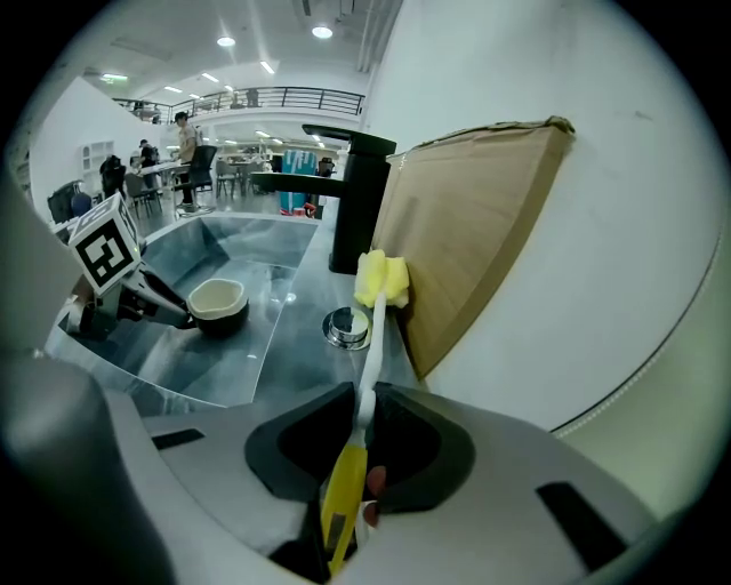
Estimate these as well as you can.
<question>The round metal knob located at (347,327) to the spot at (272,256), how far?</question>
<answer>39.3 centimeters or so.</answer>
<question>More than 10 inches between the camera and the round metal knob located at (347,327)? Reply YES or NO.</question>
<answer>NO.</answer>
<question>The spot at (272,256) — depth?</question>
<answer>About 43.0 centimeters from the camera.</answer>
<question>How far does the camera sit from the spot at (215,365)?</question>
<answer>Its depth is about 20.3 centimeters.</answer>
